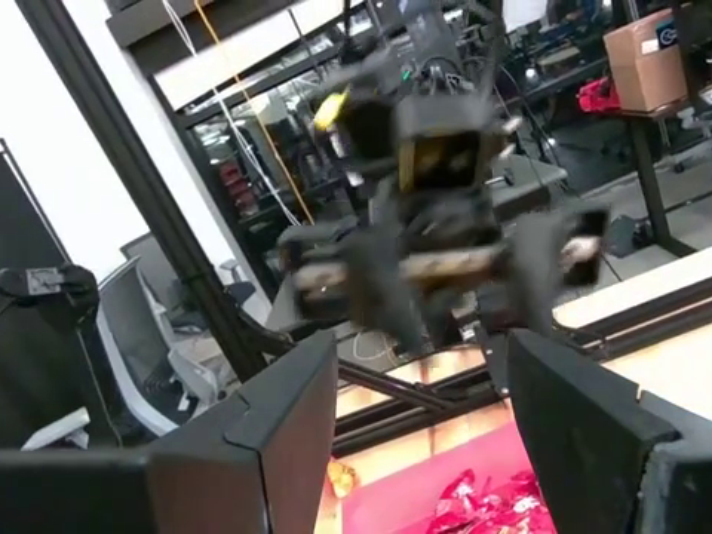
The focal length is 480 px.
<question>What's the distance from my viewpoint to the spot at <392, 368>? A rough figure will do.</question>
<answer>That's 0.9m.</answer>
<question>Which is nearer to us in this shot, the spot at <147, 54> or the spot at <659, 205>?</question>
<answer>The spot at <659, 205> is closest.</answer>
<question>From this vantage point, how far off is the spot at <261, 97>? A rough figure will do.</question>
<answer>3.5m from the camera.</answer>
